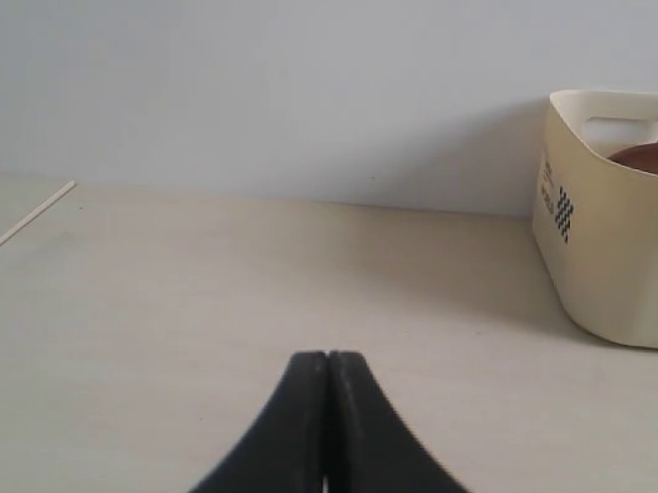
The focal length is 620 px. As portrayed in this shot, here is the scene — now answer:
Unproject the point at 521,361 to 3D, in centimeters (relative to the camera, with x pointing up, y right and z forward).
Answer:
(-8.7, 14.6, 47.2)

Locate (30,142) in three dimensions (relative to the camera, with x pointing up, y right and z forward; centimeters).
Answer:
(12.0, -34.3, 71.2)

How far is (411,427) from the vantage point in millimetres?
406

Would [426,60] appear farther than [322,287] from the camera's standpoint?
Yes

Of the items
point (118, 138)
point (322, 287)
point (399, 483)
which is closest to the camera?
point (399, 483)

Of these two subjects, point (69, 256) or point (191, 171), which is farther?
point (191, 171)

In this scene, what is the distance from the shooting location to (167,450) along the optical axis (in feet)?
1.25

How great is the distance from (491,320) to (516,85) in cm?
25.1

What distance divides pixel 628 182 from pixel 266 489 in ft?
1.38

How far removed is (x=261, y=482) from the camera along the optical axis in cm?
7.3

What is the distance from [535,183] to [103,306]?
1.501ft

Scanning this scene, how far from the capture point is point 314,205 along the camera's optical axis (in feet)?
2.34

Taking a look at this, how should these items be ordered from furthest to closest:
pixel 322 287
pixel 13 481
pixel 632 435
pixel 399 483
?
pixel 322 287, pixel 632 435, pixel 13 481, pixel 399 483

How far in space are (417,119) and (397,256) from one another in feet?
0.50

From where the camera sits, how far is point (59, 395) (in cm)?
42.1

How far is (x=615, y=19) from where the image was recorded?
58.0cm

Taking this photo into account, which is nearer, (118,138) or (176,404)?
(176,404)

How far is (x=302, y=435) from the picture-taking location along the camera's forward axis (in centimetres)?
8.5

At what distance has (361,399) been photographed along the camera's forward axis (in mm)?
96

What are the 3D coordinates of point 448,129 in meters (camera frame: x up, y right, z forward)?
(0.124, 0.127, 0.653)

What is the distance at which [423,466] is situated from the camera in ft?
0.26

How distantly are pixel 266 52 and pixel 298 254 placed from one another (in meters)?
0.21

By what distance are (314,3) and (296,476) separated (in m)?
0.59
